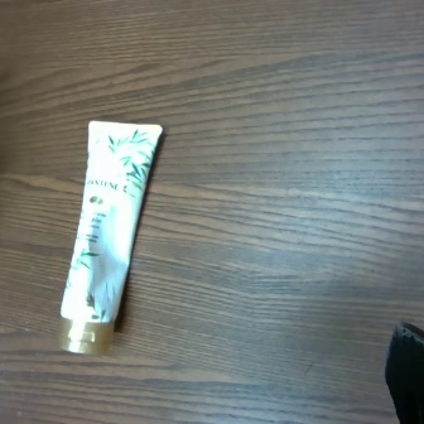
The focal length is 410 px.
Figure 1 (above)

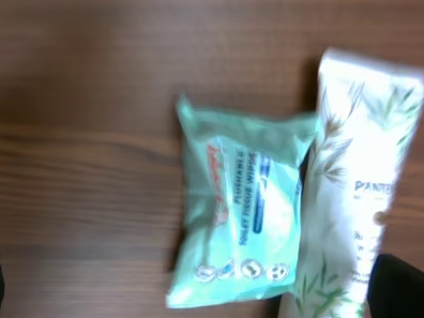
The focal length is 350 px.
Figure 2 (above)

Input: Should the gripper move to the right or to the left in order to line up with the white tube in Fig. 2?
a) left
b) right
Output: b)
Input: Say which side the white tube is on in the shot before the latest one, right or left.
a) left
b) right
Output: a)
